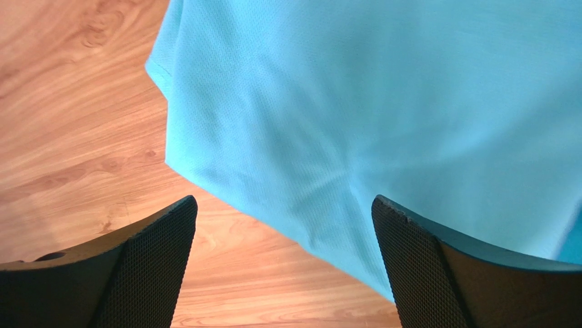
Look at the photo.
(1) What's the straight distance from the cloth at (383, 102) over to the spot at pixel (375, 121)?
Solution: Around 1.3 centimeters, point to point.
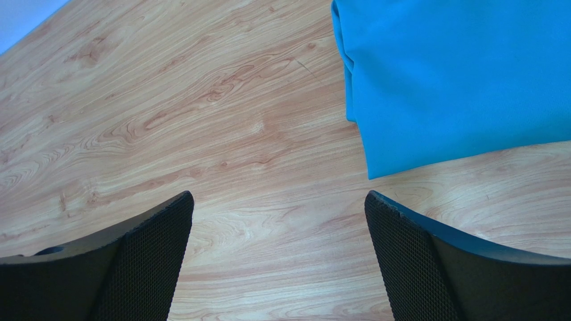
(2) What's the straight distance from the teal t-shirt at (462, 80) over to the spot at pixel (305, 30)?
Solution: Around 19.0 centimeters, point to point.
